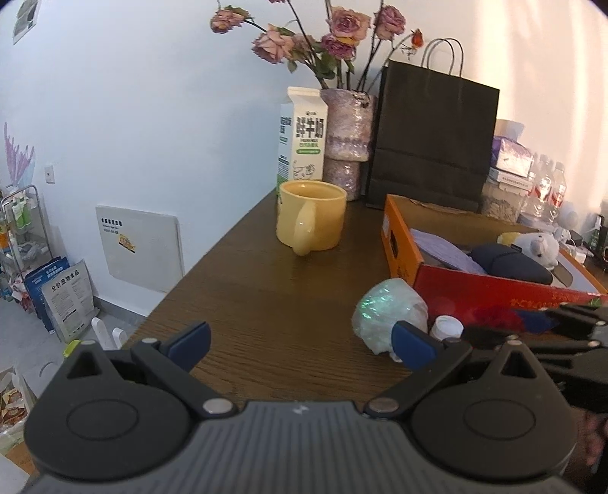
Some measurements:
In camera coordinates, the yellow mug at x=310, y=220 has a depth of 34 cm.
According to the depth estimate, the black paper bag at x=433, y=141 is 51 cm from the camera.
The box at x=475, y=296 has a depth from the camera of 24 cm.
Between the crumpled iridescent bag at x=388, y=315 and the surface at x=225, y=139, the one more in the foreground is the crumpled iridescent bag at x=388, y=315.
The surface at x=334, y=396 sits 20 cm from the camera.
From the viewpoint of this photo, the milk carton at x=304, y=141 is 51 cm away.
